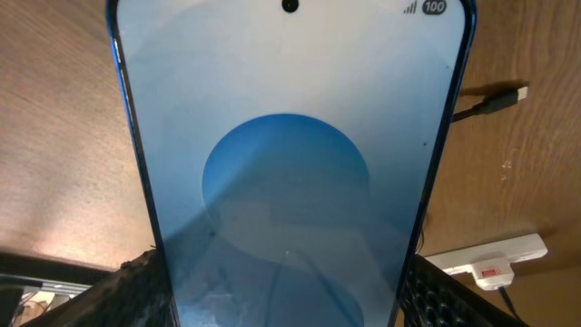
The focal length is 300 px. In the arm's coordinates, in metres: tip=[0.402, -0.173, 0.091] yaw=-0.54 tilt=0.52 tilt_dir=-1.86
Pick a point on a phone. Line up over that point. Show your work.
Phone: at (291, 94)
Where the gripper would land: (287, 268)
Gap right in the picture ≈ 0.004 m
Gap up in the picture ≈ 0.052 m
Picture right, in the arm's axes = (cos(yaw), sin(yaw)) = (cos(-0.54), sin(-0.54)) = (0.858, -0.514)
Picture up, in the arm's axes = (-sin(yaw), cos(yaw)) = (0.514, 0.858)
Move = gap right × picture right + gap up × picture up = 0.004 × (0.858, -0.514) + 0.052 × (0.514, 0.858) = (0.030, 0.043) m
Goal = tip + move = (0.402, -0.173) + (0.030, 0.043) = (0.432, -0.130) m
Length of the move = √(0.030² + 0.043²) = 0.052 m
Lined up to begin with (within 0.02 m)? 0.052 ≥ 0.02, so no
